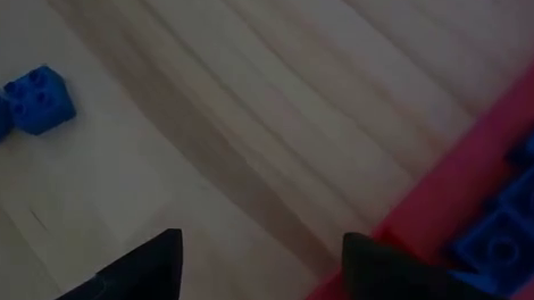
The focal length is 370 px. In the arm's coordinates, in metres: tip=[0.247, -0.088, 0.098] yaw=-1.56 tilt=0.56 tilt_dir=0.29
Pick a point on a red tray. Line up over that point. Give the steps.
Red tray: at (501, 155)
Going straight down, the gripper lands at: (280, 243)
Offset right in the picture ≈ 0.125 m
Offset up in the picture ≈ 0.050 m
Picture right, in the arm's axes = (cos(yaw), sin(yaw)) = (cos(-1.56), sin(-1.56)) = (0.011, -1.000)
Picture up, in the arm's axes = (-sin(yaw), cos(yaw)) = (1.000, 0.011)
Move = offset right · picture right + offset up · picture up = 0.125 · (0.011, -1.000) + 0.050 · (1.000, 0.011) = (0.051, -0.124) m
New position = tip + move = (0.247, -0.088) + (0.051, -0.124) = (0.298, -0.212) m
Distance to move = √(0.051² + (-0.124)²) = 0.134 m
Lined up before the move (within 0.02 m)? 0.134 ≥ 0.02, so no
